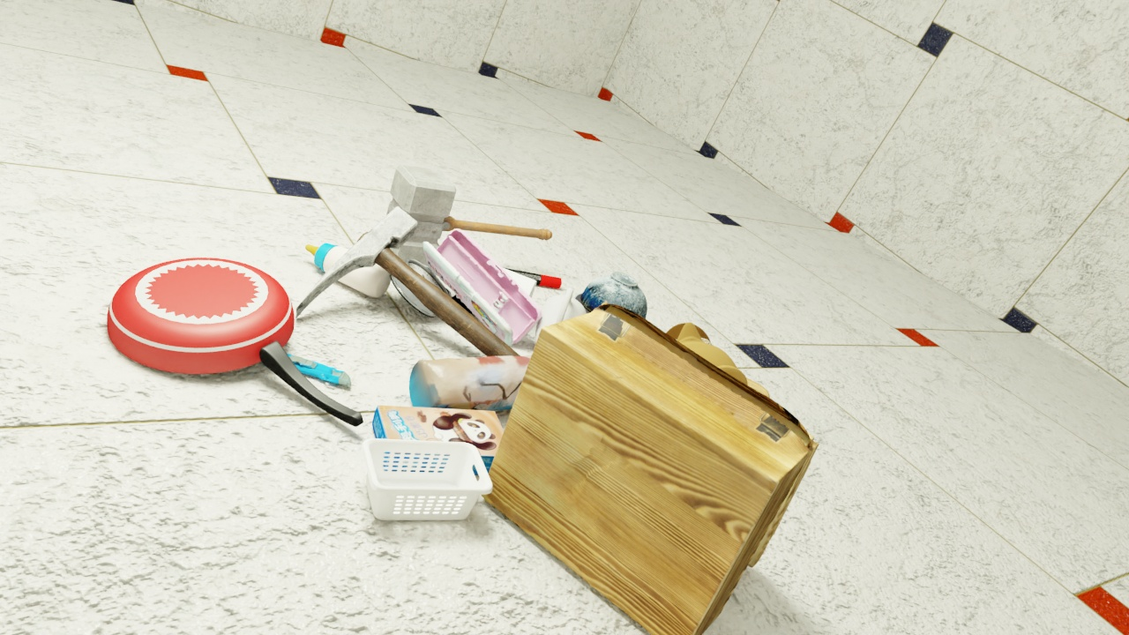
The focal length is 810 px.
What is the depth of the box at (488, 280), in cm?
123.1
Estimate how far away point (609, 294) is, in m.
1.312
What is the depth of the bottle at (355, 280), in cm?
124.2
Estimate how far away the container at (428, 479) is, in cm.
85.2
